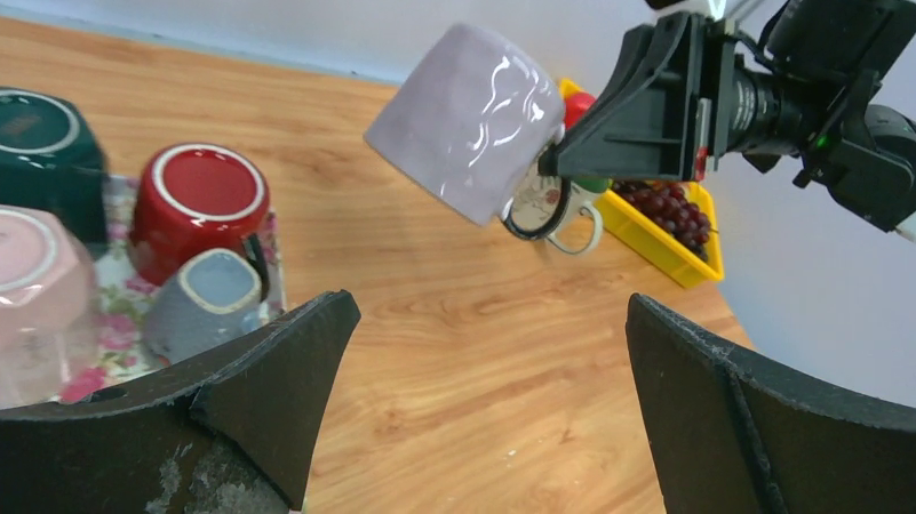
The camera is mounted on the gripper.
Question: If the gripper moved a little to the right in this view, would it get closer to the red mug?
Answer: no

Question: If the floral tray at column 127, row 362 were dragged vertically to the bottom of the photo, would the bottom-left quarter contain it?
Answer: yes

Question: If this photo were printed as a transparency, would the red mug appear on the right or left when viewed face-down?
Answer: right

